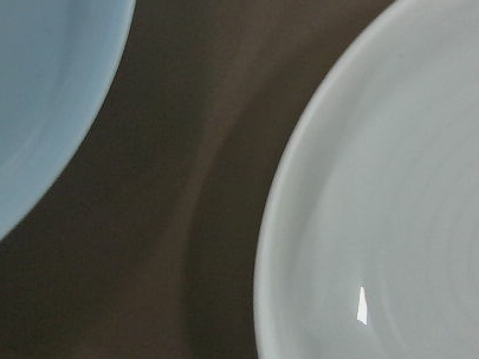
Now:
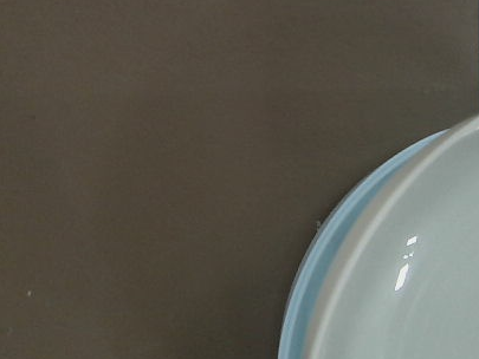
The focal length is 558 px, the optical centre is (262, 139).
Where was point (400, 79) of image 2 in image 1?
out of view
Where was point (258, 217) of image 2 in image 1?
out of view
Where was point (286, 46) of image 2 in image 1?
out of view
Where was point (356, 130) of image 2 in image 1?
out of view
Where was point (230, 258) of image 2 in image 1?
out of view
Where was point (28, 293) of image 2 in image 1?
out of view
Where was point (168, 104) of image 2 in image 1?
out of view
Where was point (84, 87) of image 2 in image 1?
out of view
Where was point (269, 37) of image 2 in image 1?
out of view
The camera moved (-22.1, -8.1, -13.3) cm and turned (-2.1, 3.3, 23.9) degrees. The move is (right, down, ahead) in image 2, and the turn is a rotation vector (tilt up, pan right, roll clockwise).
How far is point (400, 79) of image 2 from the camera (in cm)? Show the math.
Match in image 1: out of view, so can't triangulate
Estimated depth ≈ 22.8 cm
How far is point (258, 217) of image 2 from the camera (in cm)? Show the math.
Match in image 1: out of view, so can't triangulate
Estimated depth ≈ 21.2 cm
